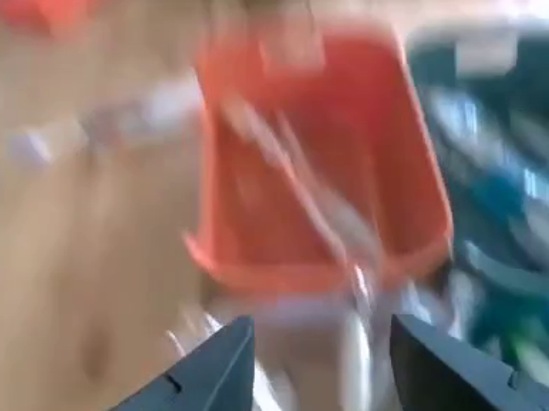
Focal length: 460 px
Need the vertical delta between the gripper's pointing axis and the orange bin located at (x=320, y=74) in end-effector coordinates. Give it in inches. 2.3 inches up.
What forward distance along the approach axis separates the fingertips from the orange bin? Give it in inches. Roughly 11.6 inches.
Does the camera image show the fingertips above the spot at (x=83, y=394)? Yes.
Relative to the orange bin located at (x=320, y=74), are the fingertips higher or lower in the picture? Lower.
